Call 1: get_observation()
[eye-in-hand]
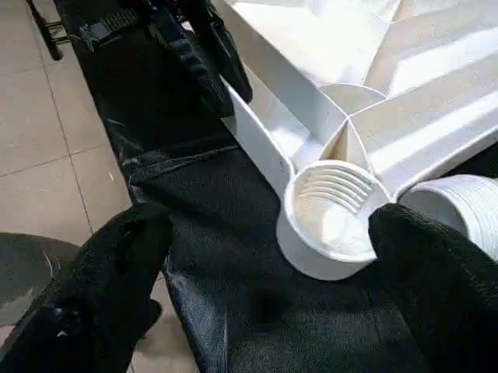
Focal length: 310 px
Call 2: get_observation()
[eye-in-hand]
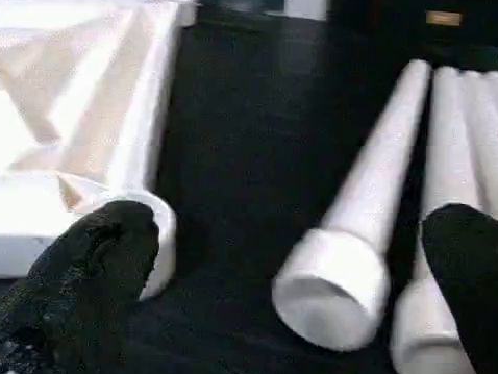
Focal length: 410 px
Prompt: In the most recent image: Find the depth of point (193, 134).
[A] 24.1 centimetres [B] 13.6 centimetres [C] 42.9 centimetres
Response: C

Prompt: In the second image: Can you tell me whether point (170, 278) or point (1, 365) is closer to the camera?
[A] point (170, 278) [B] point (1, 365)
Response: B

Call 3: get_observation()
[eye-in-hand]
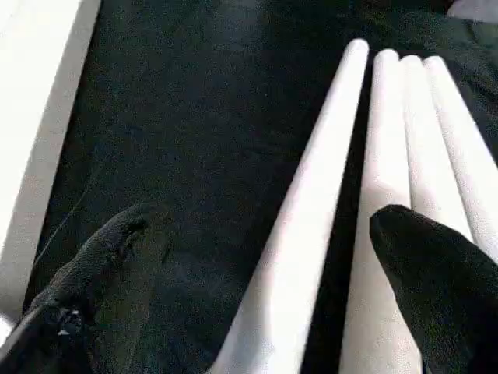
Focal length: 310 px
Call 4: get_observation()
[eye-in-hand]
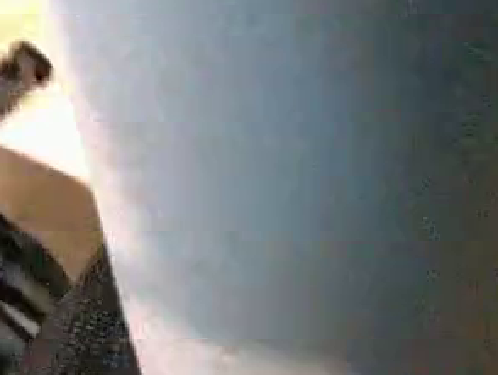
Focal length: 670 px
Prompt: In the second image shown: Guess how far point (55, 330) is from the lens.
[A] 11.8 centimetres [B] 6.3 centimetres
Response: B

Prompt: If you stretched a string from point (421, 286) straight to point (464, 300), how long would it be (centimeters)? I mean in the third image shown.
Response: 1.1 centimetres

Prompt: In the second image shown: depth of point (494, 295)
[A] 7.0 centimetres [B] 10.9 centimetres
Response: A

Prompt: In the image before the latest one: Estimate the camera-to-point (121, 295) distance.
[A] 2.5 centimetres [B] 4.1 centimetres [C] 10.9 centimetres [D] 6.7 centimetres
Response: D

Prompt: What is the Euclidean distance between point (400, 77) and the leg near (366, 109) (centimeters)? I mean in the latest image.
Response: 0.3 centimetres

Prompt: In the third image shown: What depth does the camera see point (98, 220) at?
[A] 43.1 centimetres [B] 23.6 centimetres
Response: B

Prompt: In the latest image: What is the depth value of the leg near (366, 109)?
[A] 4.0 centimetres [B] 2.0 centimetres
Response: A

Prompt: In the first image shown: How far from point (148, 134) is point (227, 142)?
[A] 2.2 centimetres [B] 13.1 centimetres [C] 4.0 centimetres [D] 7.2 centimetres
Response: D

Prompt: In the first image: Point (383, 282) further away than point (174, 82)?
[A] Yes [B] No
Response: B

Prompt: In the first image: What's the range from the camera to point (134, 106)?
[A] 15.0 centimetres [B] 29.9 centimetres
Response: B

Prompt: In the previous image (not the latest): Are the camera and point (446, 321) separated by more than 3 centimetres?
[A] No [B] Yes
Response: B

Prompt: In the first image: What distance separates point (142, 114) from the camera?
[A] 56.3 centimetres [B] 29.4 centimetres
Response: B

